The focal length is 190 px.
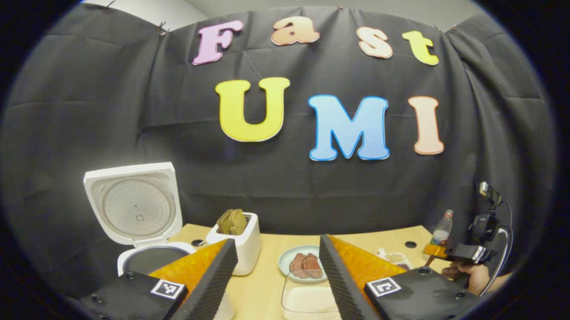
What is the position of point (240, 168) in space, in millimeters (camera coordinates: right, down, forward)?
(-204, 46, 838)

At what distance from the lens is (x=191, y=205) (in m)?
0.881

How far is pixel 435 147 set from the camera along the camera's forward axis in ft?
2.151

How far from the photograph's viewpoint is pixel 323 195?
809mm

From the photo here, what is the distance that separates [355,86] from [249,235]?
30.97 inches

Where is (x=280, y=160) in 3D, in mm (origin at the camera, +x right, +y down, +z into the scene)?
(-20, 0, 818)

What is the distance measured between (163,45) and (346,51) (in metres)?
1.131

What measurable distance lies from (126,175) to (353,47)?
3.361 feet

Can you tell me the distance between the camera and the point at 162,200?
419mm

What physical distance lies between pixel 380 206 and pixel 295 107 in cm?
64.3

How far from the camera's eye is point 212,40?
805mm

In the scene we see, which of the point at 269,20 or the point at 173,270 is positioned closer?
the point at 173,270

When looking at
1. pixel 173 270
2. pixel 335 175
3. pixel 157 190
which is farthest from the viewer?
pixel 335 175

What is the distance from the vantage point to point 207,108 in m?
0.829

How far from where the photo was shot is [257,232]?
0.655m

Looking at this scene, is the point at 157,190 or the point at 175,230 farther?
the point at 175,230

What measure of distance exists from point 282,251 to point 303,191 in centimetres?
31.0

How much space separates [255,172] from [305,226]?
380 millimetres

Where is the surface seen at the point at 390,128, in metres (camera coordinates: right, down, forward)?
(0.462, -0.154, 0.712)

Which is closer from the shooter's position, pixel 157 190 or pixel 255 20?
pixel 157 190

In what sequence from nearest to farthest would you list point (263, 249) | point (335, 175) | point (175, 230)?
1. point (175, 230)
2. point (263, 249)
3. point (335, 175)

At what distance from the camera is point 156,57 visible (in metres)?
0.828

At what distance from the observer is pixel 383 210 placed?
2.515 ft
